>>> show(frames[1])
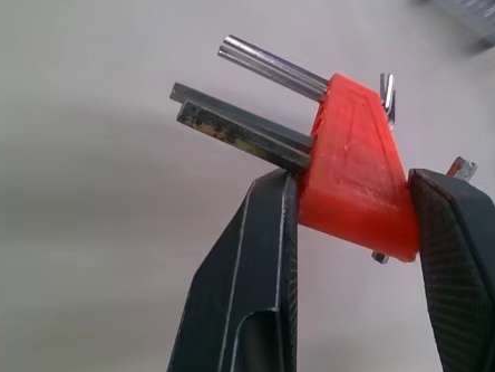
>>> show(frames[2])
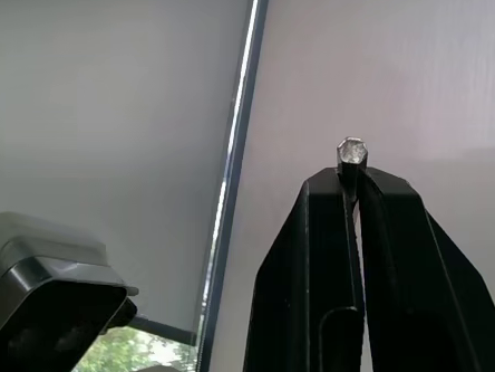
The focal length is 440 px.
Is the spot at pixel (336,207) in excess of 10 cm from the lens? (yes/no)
No.

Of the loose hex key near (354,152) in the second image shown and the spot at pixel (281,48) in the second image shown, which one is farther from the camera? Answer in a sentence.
The spot at pixel (281,48) in the second image shown is the farther one.

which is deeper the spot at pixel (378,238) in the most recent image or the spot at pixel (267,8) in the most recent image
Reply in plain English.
Probably the spot at pixel (267,8) in the most recent image.

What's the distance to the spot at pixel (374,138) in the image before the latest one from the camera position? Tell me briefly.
Around 10.9 cm.

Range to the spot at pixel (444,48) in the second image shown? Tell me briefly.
Estimated at 60.3 cm.

